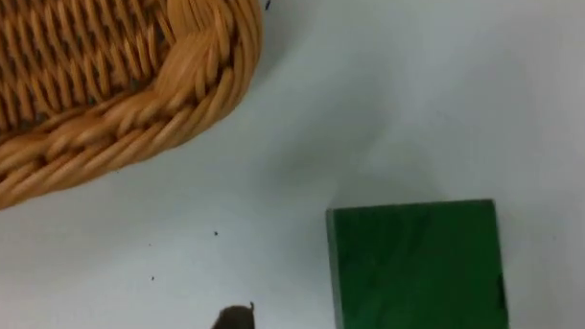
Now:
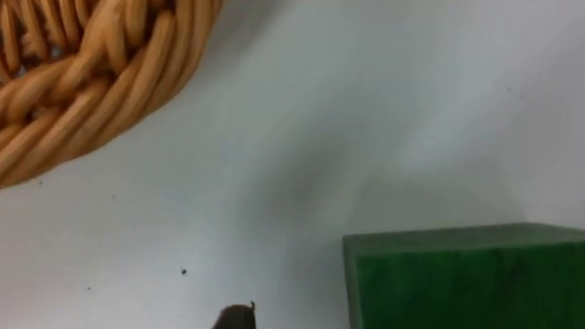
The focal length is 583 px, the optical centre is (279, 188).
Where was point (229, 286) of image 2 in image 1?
[247, 245]
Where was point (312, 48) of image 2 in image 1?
[306, 83]
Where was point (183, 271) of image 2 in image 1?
[215, 233]
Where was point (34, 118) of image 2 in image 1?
[150, 125]
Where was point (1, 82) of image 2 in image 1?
[95, 101]
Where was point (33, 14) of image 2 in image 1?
[120, 58]
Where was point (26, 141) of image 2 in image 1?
[148, 138]
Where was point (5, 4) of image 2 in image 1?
[99, 50]
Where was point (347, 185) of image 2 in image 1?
[329, 177]
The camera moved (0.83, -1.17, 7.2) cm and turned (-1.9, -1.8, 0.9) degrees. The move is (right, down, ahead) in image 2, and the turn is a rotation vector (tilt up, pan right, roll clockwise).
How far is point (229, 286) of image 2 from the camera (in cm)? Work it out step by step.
Same point in image 1: (247, 245)
Lens distortion: small
Without the rotation = (247, 245) rotated by (1.9, 1.8, -0.9) degrees = (266, 226)
Shift in y = 226 − 286 = -60 px
Pixels from centre = 226 − 188 = 38 px
Depth = (focal length × move down − pixels from centre × move ahead) ÷ shift = (583 × (-1.17) − 38 × 7.2) ÷ (-60) = (-682.11 − 273.6) ÷ (-60) = -955.71 ÷ (-60) = 15.9 cm
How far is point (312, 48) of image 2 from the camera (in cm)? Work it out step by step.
Same point in image 1: (306, 83)
Lens distortion: small
Without the rotation = (306, 83) rotated by (1.9, 1.8, -0.9) degrees = (323, 62)
Shift in y = 62 − 48 = 14 px
Pixels from centre = 62 − 188 = -126 px
Depth = (focal length × move down − pixels from centre × move ahead) ÷ shift = (583 × (-1.17) − (-126) × 7.2) ÷ 14 = (-682.11 − (-907.2)) ÷ 14 = 225.09 ÷ 14 = 16.1 cm
